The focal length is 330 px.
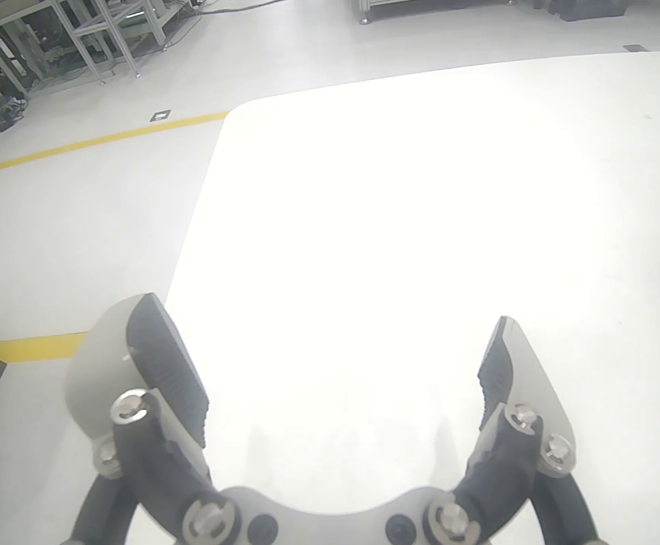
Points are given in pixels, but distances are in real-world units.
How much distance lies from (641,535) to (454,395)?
0.115 meters

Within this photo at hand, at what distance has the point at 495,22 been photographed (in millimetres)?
2427

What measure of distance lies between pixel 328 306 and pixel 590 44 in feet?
9.284

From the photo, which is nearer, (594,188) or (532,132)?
(594,188)

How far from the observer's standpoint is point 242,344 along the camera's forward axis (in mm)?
250

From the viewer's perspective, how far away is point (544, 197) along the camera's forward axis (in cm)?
30.1

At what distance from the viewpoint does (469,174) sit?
338mm

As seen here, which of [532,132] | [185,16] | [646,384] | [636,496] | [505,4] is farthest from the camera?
[185,16]

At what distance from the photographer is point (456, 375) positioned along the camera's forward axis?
8.17 inches

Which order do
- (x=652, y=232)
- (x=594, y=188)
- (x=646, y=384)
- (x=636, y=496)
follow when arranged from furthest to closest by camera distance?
(x=594, y=188)
(x=652, y=232)
(x=646, y=384)
(x=636, y=496)

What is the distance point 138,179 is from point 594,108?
2.109 m

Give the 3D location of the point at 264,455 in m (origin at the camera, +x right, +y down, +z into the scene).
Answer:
(-0.041, 0.113, 0.192)

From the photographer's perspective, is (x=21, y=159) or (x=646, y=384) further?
(x=21, y=159)

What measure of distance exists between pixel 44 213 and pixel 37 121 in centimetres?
160.4

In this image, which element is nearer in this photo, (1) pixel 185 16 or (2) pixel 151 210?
(2) pixel 151 210

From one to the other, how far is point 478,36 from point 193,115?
2027mm

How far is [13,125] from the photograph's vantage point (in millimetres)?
2963

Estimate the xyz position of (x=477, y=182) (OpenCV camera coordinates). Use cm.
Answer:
(14.7, -8.9, 32.8)

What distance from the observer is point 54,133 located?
259.8 cm

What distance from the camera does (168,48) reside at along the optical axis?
3.348 metres

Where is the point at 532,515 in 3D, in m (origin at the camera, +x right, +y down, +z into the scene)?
(0.105, 0.125, 0.149)

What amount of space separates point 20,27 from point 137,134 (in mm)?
2799

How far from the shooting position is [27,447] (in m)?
1.028
